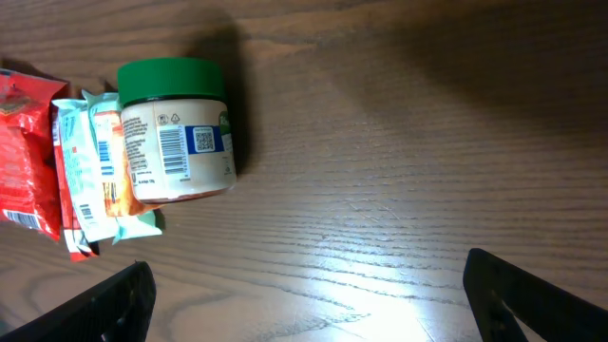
Would you agree or disagree that, from the camera's view, the red snack packet at x=28, y=176 is not on the gripper's right?
(1) disagree (2) agree
2
Wiping the photo from its left edge toward its right edge, which gets reached sooner, the jar at x=174, y=117 or the red snack packet at x=28, y=176?
(1) the red snack packet (2) the jar
1
If the robot collected items in top-down order as shown in the photo, which of the red snack packet at x=28, y=176 or the jar at x=174, y=117 would be collected earlier?
(1) the jar (2) the red snack packet
1
Suppose the gripper picks items starting from the bottom of the frame and working up. Which of the red snack packet at x=28, y=176 or the jar at x=174, y=117 does it pick second?
(1) the jar (2) the red snack packet
1
After exchanging the positions of the jar at x=174, y=117 and the red snack packet at x=28, y=176, would the camera see the red snack packet at x=28, y=176 as the more distant of the two?
(1) yes (2) no
2
Suppose a depth-based mist overlay is applied to the picture. Which of the red snack packet at x=28, y=176 or the jar at x=174, y=117 would be hidden less by the mist?
(1) the jar (2) the red snack packet
1
